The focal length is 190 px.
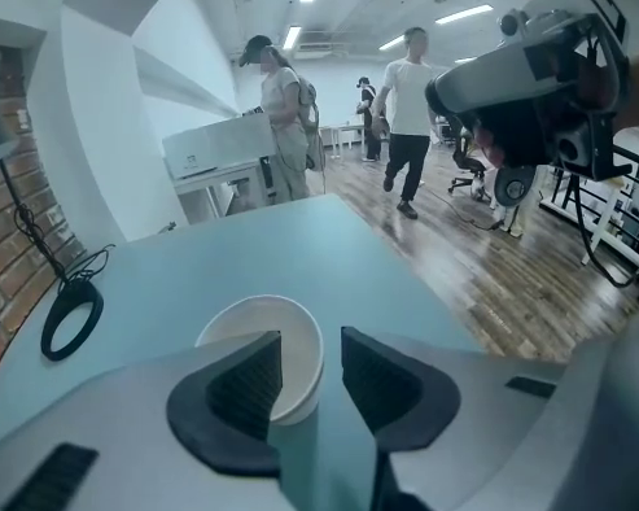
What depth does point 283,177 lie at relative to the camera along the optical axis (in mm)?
1439

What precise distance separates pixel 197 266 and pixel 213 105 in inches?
128.16

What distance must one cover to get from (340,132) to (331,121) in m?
1.22

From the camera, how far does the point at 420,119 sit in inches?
55.53

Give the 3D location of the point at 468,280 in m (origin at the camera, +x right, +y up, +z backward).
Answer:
(0.975, -0.185, -1.125)

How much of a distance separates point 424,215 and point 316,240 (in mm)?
1878

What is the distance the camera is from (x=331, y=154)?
4.67m

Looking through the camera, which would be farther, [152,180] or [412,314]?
[152,180]

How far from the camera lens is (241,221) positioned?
1.320ft

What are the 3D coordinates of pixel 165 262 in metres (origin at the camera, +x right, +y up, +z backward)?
(-0.284, -0.019, -0.305)

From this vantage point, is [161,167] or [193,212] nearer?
[161,167]

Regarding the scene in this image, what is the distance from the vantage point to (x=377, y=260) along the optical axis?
0.860 feet

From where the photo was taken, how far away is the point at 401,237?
5.186ft

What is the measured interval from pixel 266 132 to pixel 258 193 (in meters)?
0.36

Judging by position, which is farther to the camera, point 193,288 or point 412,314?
point 193,288

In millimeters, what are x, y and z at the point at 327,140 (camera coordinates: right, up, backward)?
(244, 3232, -4962)

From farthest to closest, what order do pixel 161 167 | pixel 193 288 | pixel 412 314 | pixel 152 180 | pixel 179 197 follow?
pixel 179 197, pixel 161 167, pixel 152 180, pixel 193 288, pixel 412 314

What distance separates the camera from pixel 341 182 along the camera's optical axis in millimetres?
2866

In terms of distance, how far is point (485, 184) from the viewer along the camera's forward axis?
185.7 centimetres

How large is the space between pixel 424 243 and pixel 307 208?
1381 mm

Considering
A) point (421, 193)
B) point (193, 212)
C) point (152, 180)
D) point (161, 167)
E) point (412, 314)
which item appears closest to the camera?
point (412, 314)

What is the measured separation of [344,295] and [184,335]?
0.19 m

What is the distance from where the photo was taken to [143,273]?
0.28 metres
